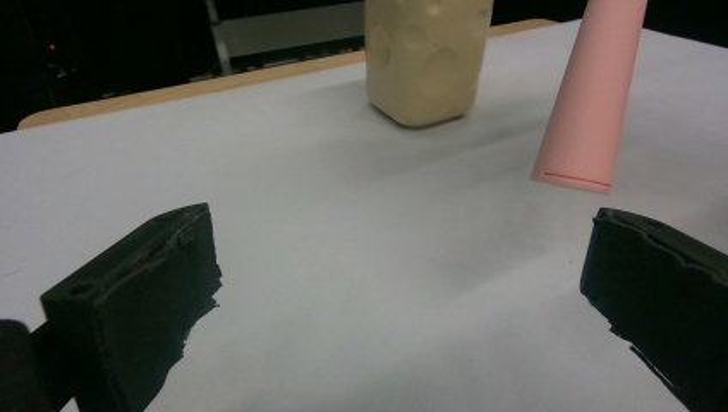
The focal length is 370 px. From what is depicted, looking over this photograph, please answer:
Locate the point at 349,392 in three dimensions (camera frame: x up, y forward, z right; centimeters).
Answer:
(-7.9, 15.8, -0.6)

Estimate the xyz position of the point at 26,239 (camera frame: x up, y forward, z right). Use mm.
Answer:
(-21, 232, -212)

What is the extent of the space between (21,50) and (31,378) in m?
1.495

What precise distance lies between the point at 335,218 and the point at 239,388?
0.372 ft

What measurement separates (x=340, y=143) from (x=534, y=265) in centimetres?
17.8

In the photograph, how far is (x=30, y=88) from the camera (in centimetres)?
112.9

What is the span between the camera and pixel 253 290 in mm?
199

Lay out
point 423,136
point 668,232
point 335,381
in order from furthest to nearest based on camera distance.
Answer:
point 423,136 > point 335,381 > point 668,232

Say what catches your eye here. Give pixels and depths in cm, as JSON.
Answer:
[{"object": "container", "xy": [426, 55], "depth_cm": 28.1}, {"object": "brush handle", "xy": [593, 95], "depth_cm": 14.6}]

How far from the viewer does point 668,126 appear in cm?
32.6

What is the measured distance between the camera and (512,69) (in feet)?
1.418

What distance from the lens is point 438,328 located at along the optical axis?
0.590 ft

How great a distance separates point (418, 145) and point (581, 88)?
0.545ft

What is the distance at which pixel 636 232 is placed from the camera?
74mm

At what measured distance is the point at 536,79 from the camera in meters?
0.408

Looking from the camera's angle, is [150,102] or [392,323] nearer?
[392,323]

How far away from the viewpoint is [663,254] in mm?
69

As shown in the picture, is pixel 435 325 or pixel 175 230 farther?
pixel 435 325
